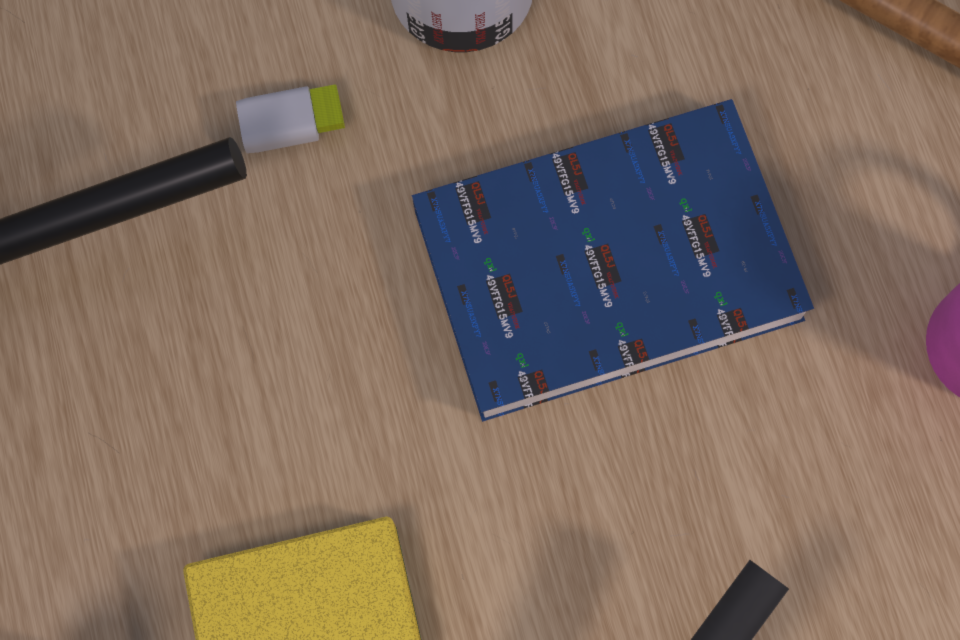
Q: Work out how far the plug at (288, 117) is from the spot at pixel (494, 489). Measure in millimeters.
A: 228 mm.
Q: Work out how far the book at (610, 259) is from the spot at pixel (605, 327). Measure in millimeters.
A: 36 mm.
Q: Work out how far the spot at pixel (513, 457) is from the spot at pixel (74, 495). Measure in millimeters.
A: 226 mm.
Q: Work out how far the spot at pixel (244, 133) is from the spot at pixel (950, 41). Measure in millimeters.
A: 382 mm.
Q: Need depth of the spot at pixel (513, 457) from the camera. Measure in millimeters.
A: 758 mm.
